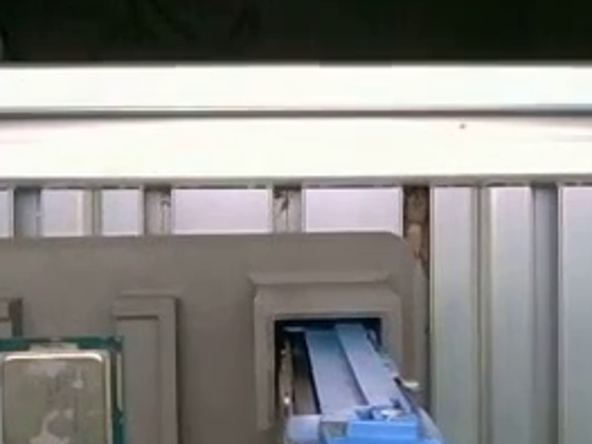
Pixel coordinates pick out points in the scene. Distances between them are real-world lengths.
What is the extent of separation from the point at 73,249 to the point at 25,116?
1.74 inches

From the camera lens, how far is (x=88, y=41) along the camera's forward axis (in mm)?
1097

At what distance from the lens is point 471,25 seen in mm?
1098

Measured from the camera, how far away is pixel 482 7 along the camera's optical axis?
1097 mm

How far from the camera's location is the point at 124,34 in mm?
1096

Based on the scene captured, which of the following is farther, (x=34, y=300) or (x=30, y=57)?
(x=30, y=57)

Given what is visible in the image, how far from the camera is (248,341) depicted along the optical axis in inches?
10.59

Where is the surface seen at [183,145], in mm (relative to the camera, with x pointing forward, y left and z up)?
(275, 35, 24)

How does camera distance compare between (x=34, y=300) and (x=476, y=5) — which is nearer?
(x=34, y=300)

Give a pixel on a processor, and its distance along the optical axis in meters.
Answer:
[55, 402], 0.259 meters

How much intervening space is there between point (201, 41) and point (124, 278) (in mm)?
864

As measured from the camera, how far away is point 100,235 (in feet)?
0.90

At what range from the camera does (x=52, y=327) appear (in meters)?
0.27

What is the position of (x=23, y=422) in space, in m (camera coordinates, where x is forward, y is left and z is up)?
(0.259, 0.077, -0.057)

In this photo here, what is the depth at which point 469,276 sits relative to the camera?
27.8cm
